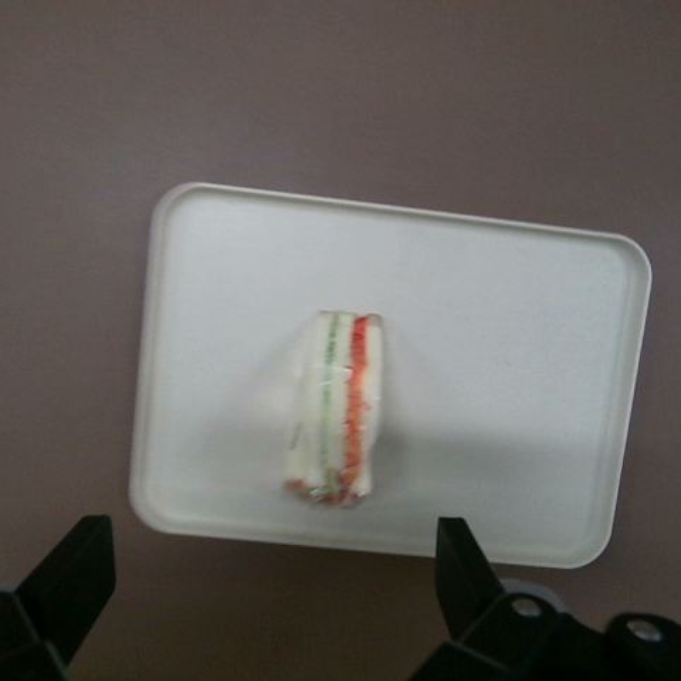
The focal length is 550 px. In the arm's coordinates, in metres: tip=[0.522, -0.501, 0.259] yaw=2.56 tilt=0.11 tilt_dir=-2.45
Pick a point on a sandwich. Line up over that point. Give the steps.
Sandwich: pixel (341, 412)
Going straight down, the gripper lands at: (291, 396)
Offset right in the picture ≈ 0.034 m
Offset up in the picture ≈ 0.000 m
Picture right, in the arm's axes = (cos(yaw), sin(yaw)) = (cos(2.56), sin(2.56)) = (-0.836, 0.549)
Picture up, in the arm's axes = (-sin(yaw), cos(yaw)) = (-0.549, -0.836)
Move = offset right × picture right + offset up × picture up = 0.034 × (-0.836, 0.549) + 0.000 × (-0.549, -0.836) = (-0.028, 0.019) m
New position = tip + move = (0.522, -0.501) + (-0.028, 0.019) = (0.494, -0.482) m
Length of the move = √((-0.028)² + 0.019²) = 0.034 m
Lined up to begin with (within 0.02 m)? 0.034 ≥ 0.02, so no
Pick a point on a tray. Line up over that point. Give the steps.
Tray: pixel (515, 383)
Going straight down, the gripper lands at: (291, 396)
Offset right in the picture ≈ 0.176 m
Offset up in the picture ≈ 0.008 m
Picture right, in the arm's axes = (cos(yaw), sin(yaw)) = (cos(2.56), sin(2.56)) = (-0.836, 0.549)
Picture up, in the arm's axes = (-sin(yaw), cos(yaw)) = (-0.549, -0.836)
Move = offset right × picture right + offset up × picture up = 0.176 × (-0.836, 0.549) + 0.008 × (-0.549, -0.836) = (-0.152, 0.090) m
New position = tip + move = (0.522, -0.501) + (-0.152, 0.090) = (0.370, -0.411) m
Length of the move = √((-0.152)² + 0.090²) = 0.177 m
Lined up to begin with (within 0.02 m)? 0.177 ≥ 0.02, so no
